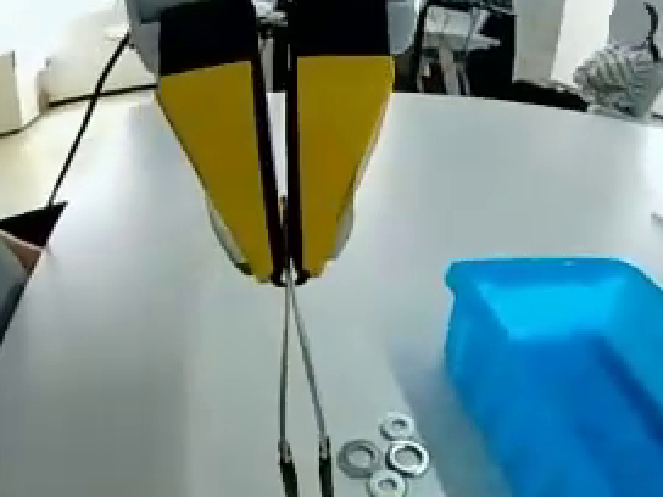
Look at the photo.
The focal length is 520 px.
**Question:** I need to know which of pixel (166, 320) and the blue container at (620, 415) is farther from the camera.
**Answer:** Pixel (166, 320).

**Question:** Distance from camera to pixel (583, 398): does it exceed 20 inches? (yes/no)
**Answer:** No.

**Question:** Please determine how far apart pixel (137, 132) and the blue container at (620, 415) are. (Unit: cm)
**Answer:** 61.1 centimeters.

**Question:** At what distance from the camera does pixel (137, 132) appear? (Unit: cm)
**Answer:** 62.4 centimeters.

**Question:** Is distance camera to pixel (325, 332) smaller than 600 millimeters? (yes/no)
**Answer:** Yes.

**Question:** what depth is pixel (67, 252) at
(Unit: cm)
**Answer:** 35.6 centimeters.

